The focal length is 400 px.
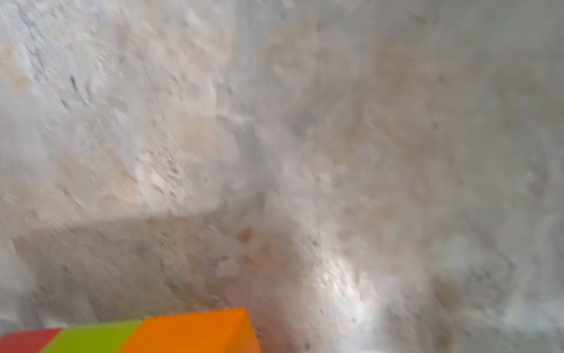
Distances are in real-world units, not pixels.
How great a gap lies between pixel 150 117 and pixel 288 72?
1.63 inches

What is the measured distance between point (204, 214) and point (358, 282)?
1.79 inches

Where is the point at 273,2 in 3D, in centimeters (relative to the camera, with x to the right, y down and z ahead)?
(-0.3, -3.7, 9.4)

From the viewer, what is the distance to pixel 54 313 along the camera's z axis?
0.15m

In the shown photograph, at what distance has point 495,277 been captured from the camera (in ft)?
0.33

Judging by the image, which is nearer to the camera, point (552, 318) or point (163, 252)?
point (552, 318)

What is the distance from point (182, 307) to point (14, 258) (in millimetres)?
76

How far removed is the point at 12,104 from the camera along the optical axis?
123 mm

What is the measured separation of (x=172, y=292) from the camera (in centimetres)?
12.7

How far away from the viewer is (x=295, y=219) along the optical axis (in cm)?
10.8

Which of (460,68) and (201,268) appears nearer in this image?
(460,68)

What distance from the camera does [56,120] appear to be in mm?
120

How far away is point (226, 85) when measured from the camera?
10.1 centimetres

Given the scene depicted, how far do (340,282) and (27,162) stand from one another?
109 mm

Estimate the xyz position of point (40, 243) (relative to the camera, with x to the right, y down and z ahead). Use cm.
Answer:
(-9.1, 2.3, 13.8)

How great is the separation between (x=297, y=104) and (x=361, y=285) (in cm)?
4.7

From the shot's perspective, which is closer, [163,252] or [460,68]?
[460,68]

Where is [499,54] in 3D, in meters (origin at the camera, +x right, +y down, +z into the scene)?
(0.041, -0.022, 0.086)

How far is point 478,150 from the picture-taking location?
92mm

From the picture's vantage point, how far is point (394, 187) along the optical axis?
99 millimetres
